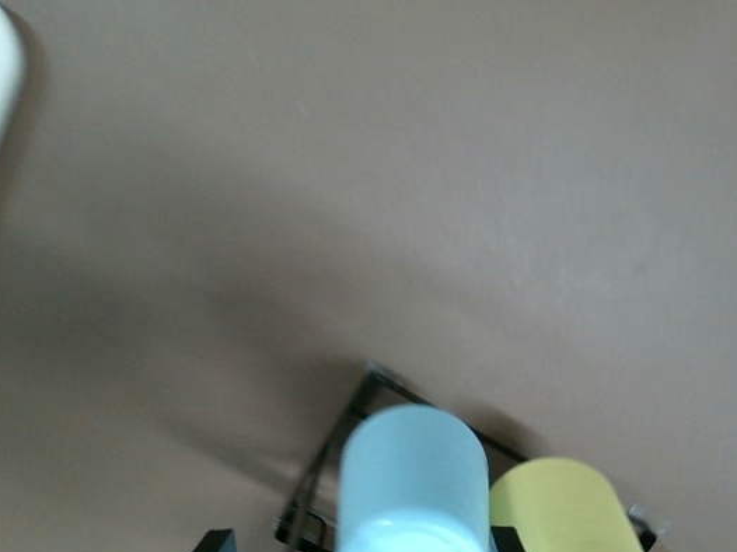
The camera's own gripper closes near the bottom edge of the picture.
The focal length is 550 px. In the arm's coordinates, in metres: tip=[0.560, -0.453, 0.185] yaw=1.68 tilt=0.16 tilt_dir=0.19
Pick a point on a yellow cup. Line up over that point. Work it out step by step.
Yellow cup: at (569, 526)
Going straight down, the gripper lands at: (374, 412)
Offset right in the picture ≈ 0.086 m
Offset up in the picture ≈ -0.039 m
Picture right, in the arm's axes = (cos(yaw), sin(yaw)) = (cos(1.68), sin(1.68)) = (-0.109, 0.994)
Picture up, in the arm's axes = (-sin(yaw), cos(yaw)) = (-0.994, -0.109)
Move = offset right * picture right + offset up * picture up = 0.086 * (-0.109, 0.994) + (-0.039) * (-0.994, -0.109) = (0.029, 0.090) m
Goal = tip + move = (0.560, -0.453) + (0.029, 0.090) = (0.589, -0.363) m
Distance to move = sqrt(0.029^2 + 0.090^2) = 0.095 m
Already lined up (within 0.02 m)? 0.095 >= 0.02, so no
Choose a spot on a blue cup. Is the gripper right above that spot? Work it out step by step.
Blue cup: at (412, 520)
Going straight down, the gripper lands at: (374, 412)
Offset right in the picture ≈ 0.015 m
Offset up in the picture ≈ -0.015 m
Picture right, in the arm's axes = (cos(yaw), sin(yaw)) = (cos(1.68), sin(1.68)) = (-0.109, 0.994)
Picture up, in the arm's axes = (-sin(yaw), cos(yaw)) = (-0.994, -0.109)
Move = offset right * picture right + offset up * picture up = 0.015 * (-0.109, 0.994) + (-0.015) * (-0.994, -0.109) = (0.013, 0.017) m
Goal = tip + move = (0.560, -0.453) + (0.013, 0.017) = (0.573, -0.436) m
Distance to move = sqrt(0.013^2 + 0.017^2) = 0.021 m
Lined up (within 0.02 m)? 0.021 >= 0.02, so no
